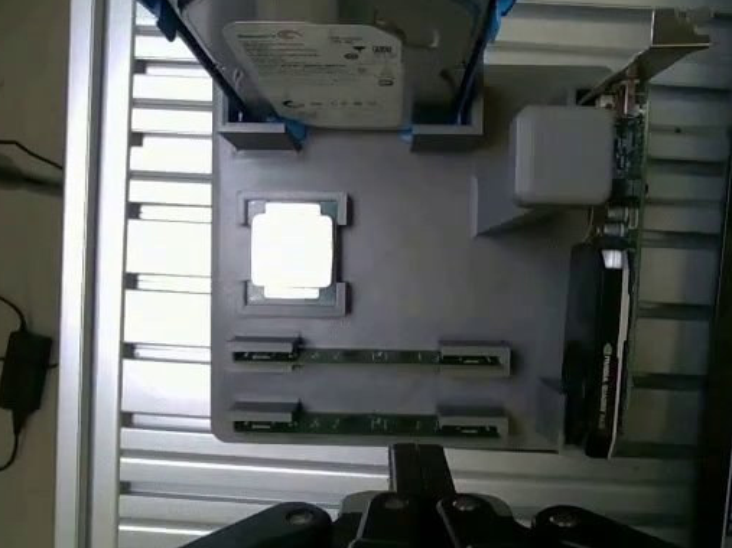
Input: Point x=233, y=454 — depth (inches)? Return JSON.
Output: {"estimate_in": 12.7}
Input: In this picture, how far from the camera is the silver hard drive at x=324, y=49 (inches)? Return JSON.
Output: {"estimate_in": 8.1}
Input: Camera-to-grey holder tray at x=389, y=208 range (inches)? Return JSON.
Output: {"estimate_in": 12.1}
Input: Judging from the image, how far is the silver hard drive at x=324, y=49 from the grey holder tray at x=389, y=208 (inches)? Return JSON.
Output: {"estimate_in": 4.5}
Input: Tell me the distance from the viewpoint to the square processor at x=292, y=251. (in inches) Return JSON.
Output: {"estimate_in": 11.6}
Input: Is point x=354, y=453 further back in the scene than the upright green card at x=605, y=336? Return JSON.
Output: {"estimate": true}
